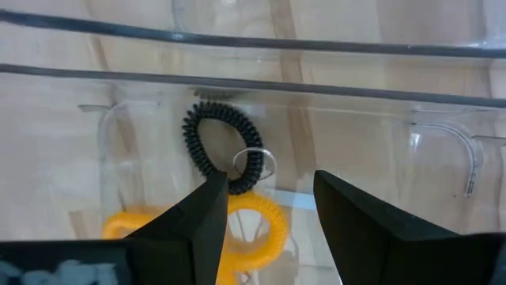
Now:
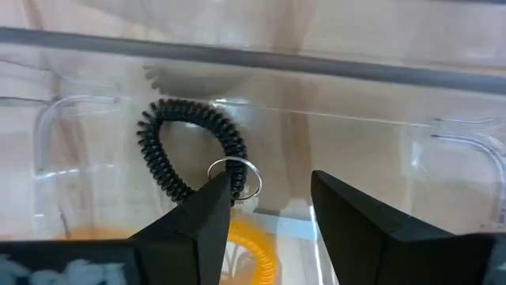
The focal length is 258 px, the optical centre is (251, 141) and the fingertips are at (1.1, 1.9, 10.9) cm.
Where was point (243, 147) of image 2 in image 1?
[258, 138]
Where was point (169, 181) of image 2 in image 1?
[205, 165]
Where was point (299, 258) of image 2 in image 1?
[309, 227]
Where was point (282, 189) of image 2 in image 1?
[292, 169]
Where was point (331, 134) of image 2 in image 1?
[329, 125]
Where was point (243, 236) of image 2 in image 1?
[261, 208]
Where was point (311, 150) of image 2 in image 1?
[313, 137]
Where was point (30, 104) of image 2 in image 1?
[95, 109]
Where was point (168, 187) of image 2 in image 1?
[204, 169]
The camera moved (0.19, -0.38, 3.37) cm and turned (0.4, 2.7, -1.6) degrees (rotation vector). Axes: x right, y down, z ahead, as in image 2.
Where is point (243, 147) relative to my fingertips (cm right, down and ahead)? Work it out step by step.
In image 1: (258, 138)
Lens distortion: small
Without the rotation = (258, 138) rotated by (-0.4, -2.7, 1.6) degrees = (246, 140)
Parallax in y = 140 − 147 = -7 px, too small to triangulate
Estimated depth ≈ 12.0 cm
Right of the camera = (x − centre x) × depth ÷ focal length = (243 − 251) × 12.0 ÷ 258 = -0.4 cm
Down from the camera = (y − centre y) × depth ÷ focal length = (147 − 141) × 12.0 ÷ 258 = 0.3 cm
From the fingertips = (right, down, depth) − fingertips = (-0.4, 0.3, 12.0) − (1.1, 1.9, 10.9) = (-1.5, -1.6, 1.1) cm
Would closing now pinch that exact spot? no
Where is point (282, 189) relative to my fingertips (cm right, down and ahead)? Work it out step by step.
In image 1: (292, 169)
Lens distortion: small
Without the rotation = (292, 169) rotated by (-0.4, -2.7, 1.6) degrees = (279, 172)
Parallax in y = 172 − 189 = -17 px
Pixels from centre = 172 − 141 = 31 px
Depth = (focal length × move down − pixels from centre × move ahead) ÷ parallax = (258 × (-0.38) − 31 × 3.37) ÷ (-17) = (-98.04 − 104.47) ÷ (-17) = -202.51 ÷ (-17) = 11.9 cm
Right of the camera = (x − centre x) × depth ÷ focal length = (282 − 251) × 11.9 ÷ 258 = 1.4 cm
Down from the camera = (y − centre y) × depth ÷ focal length = (189 − 141) × 11.9 ÷ 258 = 2.2 cm
From the fingertips = (right, down, depth) − fingertips = (1.4, 2.2, 11.9) − (1.1, 1.9, 10.9) = (0.3, 0.3, 1.0) cm
Would closing now pinch that exact spot? maybe
